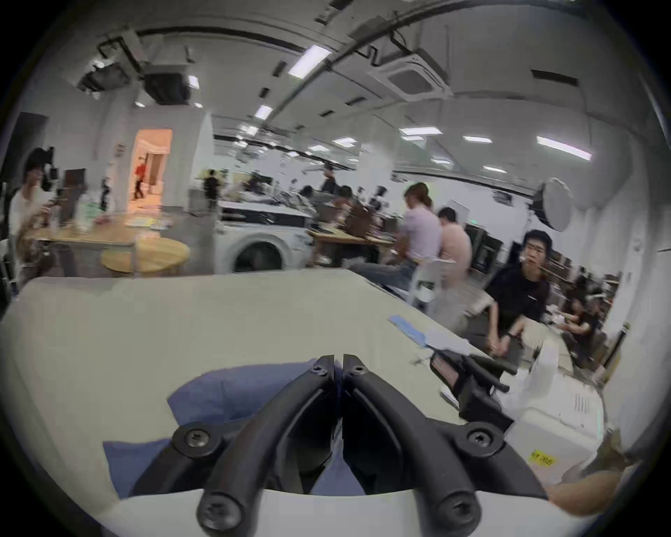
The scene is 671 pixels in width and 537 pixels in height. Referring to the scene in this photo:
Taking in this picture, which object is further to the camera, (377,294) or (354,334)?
(377,294)

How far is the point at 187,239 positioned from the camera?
274.4 centimetres

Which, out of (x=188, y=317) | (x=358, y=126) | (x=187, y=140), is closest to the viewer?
(x=188, y=317)

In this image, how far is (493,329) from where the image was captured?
991mm

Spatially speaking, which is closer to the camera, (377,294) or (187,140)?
(377,294)

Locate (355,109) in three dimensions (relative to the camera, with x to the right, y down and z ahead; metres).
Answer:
(0.769, -6.148, 6.030)

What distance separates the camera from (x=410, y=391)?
1.457 ft

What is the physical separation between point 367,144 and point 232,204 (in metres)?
6.553

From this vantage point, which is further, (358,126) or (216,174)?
(358,126)

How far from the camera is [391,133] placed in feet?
19.132

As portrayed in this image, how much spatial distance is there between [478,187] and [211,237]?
907.1cm

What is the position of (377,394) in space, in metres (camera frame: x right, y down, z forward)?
(0.017, 0.051, 0.069)

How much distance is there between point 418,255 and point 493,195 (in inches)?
306.25

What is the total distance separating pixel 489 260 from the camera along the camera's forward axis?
17.972 ft

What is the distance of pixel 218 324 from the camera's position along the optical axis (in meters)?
0.521

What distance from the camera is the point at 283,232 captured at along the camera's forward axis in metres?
1.236

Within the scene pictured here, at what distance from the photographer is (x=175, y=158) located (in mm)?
3642

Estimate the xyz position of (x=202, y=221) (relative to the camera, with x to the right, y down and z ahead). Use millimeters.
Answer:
(-3178, -1131, 3983)

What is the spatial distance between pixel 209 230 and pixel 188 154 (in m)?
2.708

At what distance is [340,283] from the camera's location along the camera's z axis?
104.1 centimetres

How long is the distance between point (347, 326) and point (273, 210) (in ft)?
2.811

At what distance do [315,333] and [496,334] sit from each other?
1.187 metres

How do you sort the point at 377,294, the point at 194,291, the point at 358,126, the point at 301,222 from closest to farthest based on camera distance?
the point at 194,291 < the point at 377,294 < the point at 301,222 < the point at 358,126
